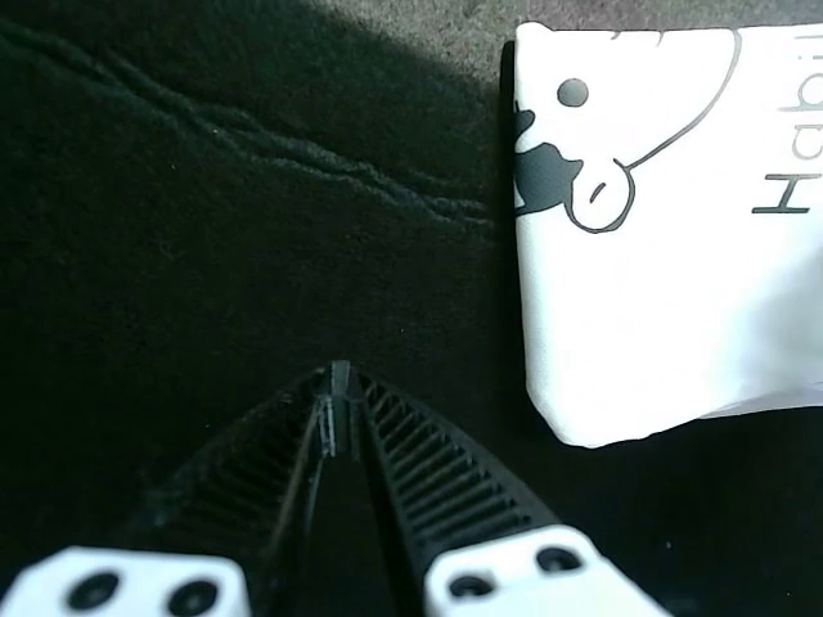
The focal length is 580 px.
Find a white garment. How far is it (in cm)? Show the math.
Pixel: (670, 148)
Endpoints: (668, 32), (668, 427)
Apparent size = 427 - 32 = 395 px
Actual size: about 13.9 cm
Depth = focal length * actual size / apparent size = 580 * 13.9 / 395 = 20.4 cm
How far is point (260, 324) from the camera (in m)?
0.214
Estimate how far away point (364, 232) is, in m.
0.207
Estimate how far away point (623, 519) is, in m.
0.242
